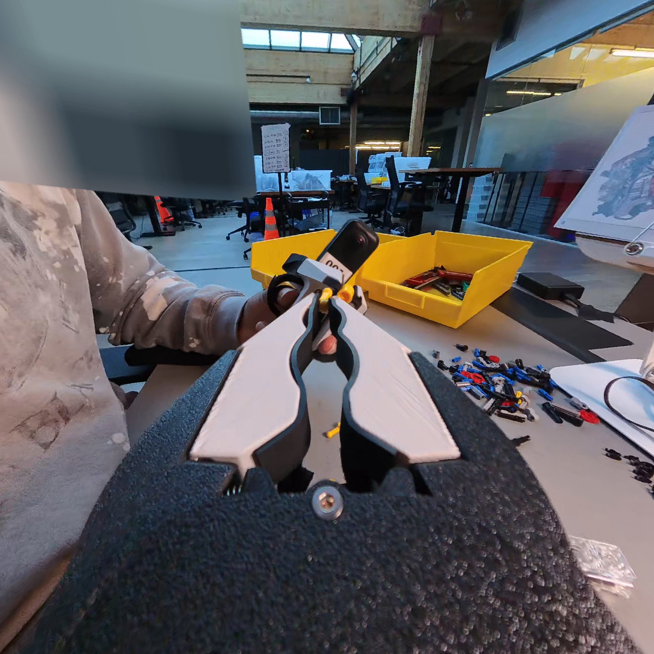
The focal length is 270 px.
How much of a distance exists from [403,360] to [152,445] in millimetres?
75

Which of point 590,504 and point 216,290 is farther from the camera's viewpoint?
point 216,290

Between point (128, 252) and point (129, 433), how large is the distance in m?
0.209

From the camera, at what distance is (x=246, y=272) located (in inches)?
113.37

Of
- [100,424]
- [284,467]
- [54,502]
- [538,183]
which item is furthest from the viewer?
[538,183]

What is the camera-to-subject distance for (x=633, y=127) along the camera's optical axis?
0.283 metres

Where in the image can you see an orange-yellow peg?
(345, 293)

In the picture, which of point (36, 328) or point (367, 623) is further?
point (36, 328)

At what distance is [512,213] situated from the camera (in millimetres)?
4982

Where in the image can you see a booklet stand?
(619, 177)

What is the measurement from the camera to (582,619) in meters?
0.041

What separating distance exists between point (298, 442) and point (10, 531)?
215 mm

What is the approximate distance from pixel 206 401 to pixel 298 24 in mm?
5772

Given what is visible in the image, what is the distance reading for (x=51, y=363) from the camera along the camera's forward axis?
21.4cm

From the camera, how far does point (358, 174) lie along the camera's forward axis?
4.362 metres

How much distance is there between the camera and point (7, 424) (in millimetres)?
176

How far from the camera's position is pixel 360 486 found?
0.740 feet

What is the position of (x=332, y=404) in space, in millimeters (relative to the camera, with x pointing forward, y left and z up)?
(310, -7, -88)

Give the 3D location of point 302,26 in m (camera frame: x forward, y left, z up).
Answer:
(3.913, 0.347, 4.292)
